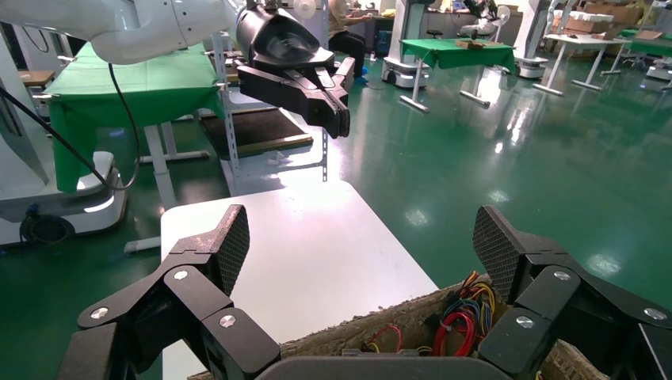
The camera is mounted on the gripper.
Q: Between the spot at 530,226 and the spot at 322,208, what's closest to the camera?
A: the spot at 322,208
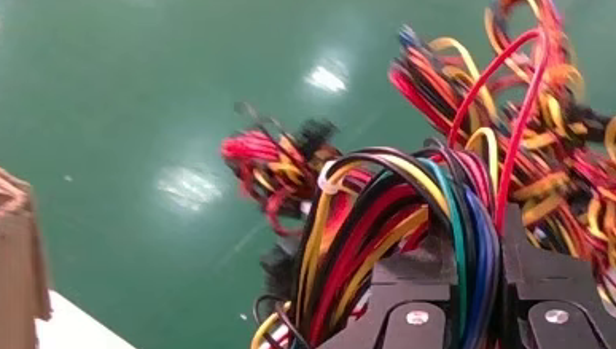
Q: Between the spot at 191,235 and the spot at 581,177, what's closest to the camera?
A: the spot at 581,177
